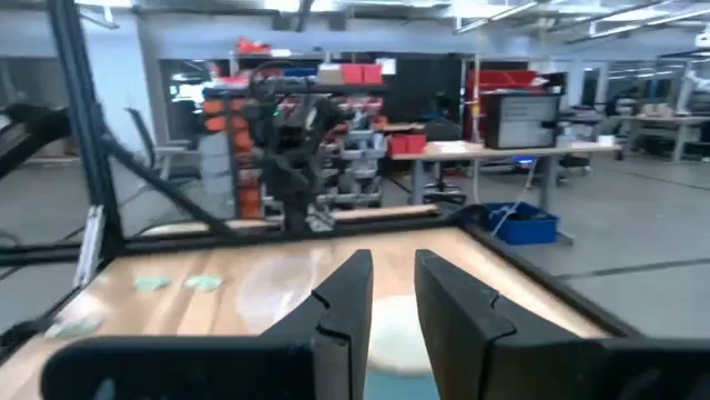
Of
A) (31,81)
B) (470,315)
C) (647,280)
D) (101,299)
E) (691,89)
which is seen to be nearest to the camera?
(470,315)

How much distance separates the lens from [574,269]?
245.5 cm

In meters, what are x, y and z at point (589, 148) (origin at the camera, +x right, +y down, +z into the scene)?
(1.707, -0.392, 2.603)

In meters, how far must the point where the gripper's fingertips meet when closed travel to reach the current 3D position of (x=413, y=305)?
0.213

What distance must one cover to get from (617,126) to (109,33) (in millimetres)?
7094

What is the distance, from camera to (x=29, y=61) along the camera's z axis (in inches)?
156.93

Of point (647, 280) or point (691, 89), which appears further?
point (691, 89)

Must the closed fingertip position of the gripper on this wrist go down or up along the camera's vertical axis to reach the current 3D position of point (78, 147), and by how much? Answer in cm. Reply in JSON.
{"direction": "up", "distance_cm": 11.4}

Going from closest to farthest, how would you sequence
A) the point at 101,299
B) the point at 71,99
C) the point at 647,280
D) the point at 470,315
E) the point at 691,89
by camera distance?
1. the point at 470,315
2. the point at 101,299
3. the point at 71,99
4. the point at 647,280
5. the point at 691,89

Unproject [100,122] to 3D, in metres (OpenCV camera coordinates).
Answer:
(-0.454, -0.139, 0.625)

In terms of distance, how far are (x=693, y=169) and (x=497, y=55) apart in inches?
126.14

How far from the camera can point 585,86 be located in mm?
5218

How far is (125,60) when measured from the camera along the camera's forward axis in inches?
174.31

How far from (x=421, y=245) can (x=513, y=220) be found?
242.4cm

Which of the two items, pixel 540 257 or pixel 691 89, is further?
pixel 691 89

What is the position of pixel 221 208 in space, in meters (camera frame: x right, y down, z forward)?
(-1.047, 0.051, 2.750)

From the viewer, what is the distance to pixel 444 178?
4431 mm

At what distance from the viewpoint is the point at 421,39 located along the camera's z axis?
200.15 inches

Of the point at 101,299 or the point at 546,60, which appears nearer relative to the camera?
the point at 101,299

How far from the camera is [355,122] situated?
2.289 metres

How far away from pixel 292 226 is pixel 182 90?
464.7 centimetres

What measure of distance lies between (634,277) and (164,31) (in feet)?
18.268

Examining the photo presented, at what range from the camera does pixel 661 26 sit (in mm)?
5059

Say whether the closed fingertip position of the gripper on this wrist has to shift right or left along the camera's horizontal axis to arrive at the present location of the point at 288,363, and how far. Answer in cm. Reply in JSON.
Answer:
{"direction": "left", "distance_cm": 1.7}

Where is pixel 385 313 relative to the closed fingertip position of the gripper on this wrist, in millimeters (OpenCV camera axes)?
(13, 74, 187)

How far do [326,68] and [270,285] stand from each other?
74.77 inches

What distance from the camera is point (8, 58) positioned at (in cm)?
395.7
